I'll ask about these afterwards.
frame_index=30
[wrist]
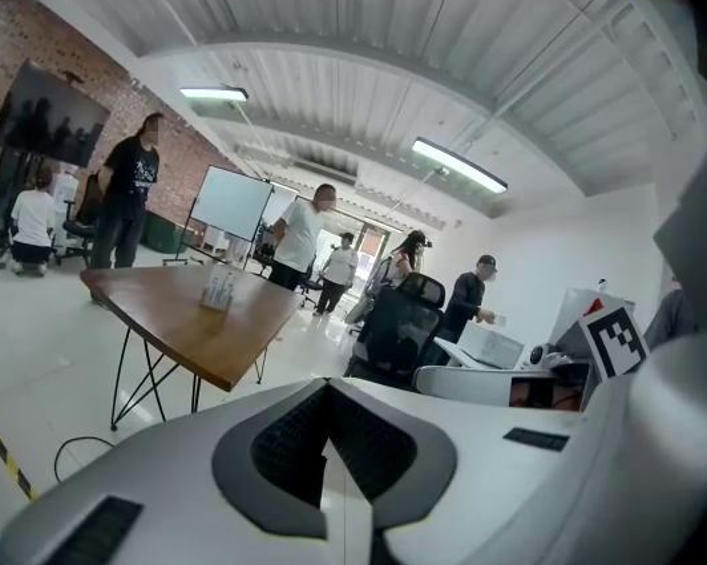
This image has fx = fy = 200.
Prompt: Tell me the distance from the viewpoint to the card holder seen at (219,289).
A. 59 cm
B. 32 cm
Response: A

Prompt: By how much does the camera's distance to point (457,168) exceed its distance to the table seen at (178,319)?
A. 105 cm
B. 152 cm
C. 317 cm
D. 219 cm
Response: B

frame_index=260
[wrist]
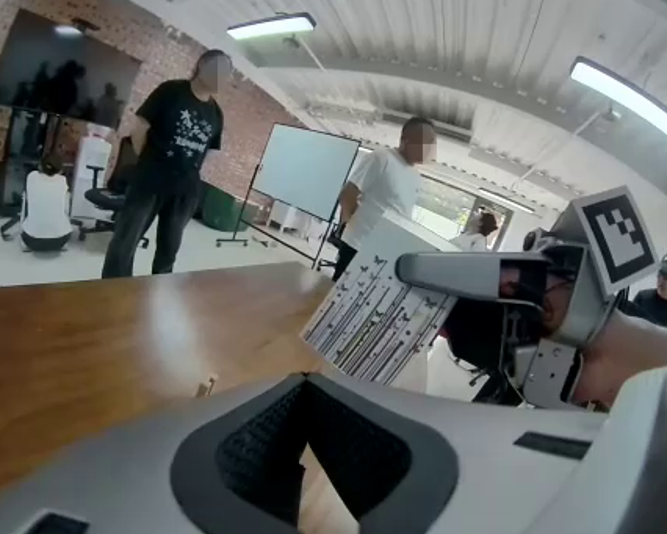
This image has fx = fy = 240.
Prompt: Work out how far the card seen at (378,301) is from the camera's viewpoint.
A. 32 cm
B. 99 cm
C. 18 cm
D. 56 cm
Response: C

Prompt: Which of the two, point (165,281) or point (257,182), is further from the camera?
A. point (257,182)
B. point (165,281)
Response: A

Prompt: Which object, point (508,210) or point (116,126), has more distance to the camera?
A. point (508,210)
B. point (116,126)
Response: A

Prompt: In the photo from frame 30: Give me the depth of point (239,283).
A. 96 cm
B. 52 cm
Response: A

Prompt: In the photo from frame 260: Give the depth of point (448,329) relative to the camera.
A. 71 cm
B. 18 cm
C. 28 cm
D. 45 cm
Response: B

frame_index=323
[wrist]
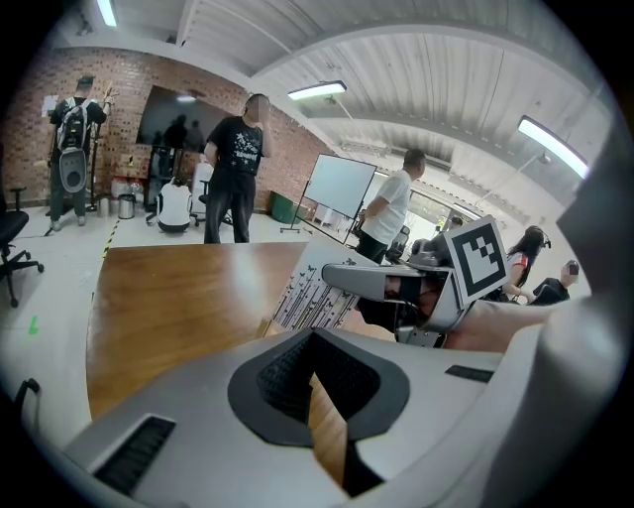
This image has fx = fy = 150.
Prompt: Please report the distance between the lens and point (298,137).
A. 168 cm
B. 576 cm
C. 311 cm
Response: C

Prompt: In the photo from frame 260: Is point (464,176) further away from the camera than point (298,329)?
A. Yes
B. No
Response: A

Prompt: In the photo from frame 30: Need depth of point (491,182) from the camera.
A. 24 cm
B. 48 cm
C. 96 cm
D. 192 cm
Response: D

